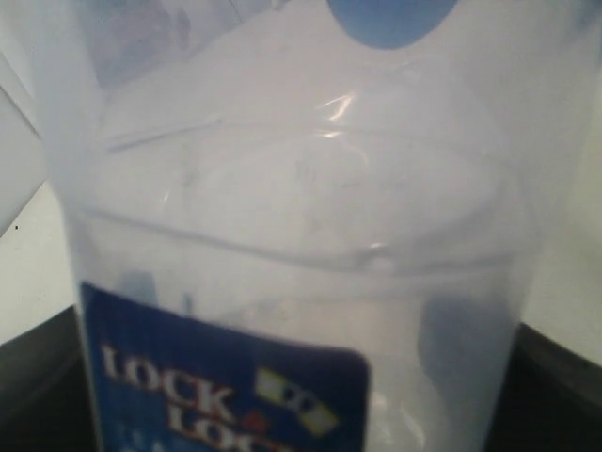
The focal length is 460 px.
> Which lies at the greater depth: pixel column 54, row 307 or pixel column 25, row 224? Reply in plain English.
The farther one is pixel column 25, row 224.
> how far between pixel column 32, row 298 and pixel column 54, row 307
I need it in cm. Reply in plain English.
~4.3 cm
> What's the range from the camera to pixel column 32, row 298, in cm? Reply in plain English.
Maybe 37.2 cm.
